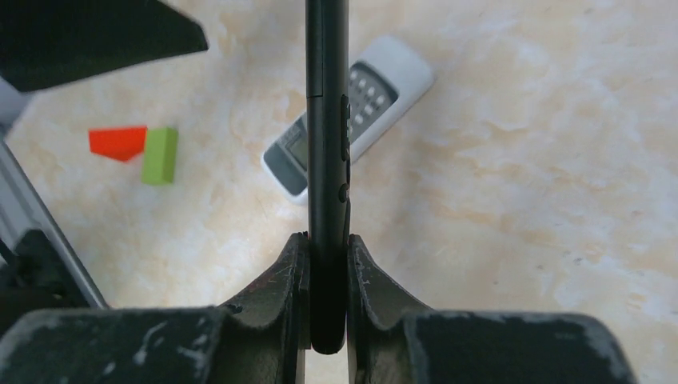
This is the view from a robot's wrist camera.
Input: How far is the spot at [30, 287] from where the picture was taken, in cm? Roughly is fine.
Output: approx. 31 centimetres
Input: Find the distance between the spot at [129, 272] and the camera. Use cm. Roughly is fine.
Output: approx. 30 centimetres
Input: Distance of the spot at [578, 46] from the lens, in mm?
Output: approx. 213 millimetres
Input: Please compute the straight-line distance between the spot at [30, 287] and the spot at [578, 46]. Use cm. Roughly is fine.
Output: approx. 48 centimetres
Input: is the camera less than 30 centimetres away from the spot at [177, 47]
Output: yes
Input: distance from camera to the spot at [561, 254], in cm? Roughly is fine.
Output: approx. 19 centimetres
